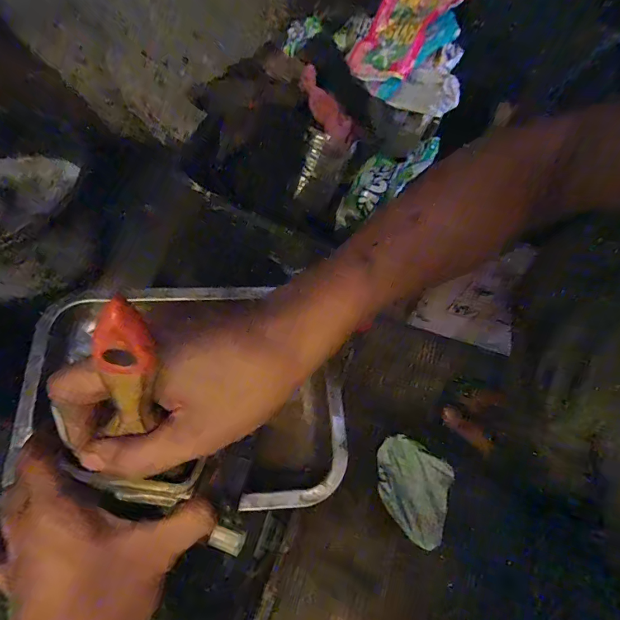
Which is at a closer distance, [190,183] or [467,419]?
[190,183]

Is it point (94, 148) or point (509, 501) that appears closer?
point (94, 148)

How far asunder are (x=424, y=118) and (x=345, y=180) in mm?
154

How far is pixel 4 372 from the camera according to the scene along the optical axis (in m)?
0.473

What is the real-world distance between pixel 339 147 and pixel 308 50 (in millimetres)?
148

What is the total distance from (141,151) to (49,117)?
94 mm

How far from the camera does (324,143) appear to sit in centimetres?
41.8

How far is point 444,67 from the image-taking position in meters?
0.488

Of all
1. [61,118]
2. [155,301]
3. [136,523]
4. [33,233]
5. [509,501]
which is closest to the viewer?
[136,523]

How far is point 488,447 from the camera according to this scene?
1.804 ft

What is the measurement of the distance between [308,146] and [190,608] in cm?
53.1

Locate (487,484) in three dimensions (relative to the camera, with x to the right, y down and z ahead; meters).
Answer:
(0.232, 0.229, 0.536)

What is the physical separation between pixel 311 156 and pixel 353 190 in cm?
6.0

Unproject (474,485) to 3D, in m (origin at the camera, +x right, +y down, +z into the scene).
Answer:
(0.216, 0.232, 0.539)

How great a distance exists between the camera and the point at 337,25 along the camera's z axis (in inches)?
20.88

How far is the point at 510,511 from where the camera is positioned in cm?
52.1

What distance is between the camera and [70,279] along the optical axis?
51.8cm

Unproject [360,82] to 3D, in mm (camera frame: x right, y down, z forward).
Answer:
(59, -269, 484)

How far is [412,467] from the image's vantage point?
54.4 centimetres

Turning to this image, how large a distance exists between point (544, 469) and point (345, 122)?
1.608 ft

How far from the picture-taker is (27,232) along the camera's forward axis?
47.2cm

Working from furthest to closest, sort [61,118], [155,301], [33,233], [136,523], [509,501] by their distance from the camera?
[509,501] → [33,233] → [61,118] → [155,301] → [136,523]
